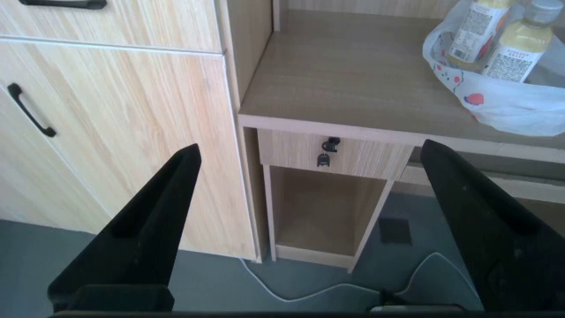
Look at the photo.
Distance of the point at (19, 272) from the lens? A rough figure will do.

roughly 957 mm

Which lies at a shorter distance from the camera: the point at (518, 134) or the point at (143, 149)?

the point at (518, 134)

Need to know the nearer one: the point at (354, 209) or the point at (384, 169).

the point at (384, 169)

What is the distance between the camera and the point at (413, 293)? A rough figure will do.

roughly 938 mm

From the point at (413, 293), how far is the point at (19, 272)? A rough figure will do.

roughly 1298 mm

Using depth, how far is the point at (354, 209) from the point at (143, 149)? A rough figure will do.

roughly 682 mm

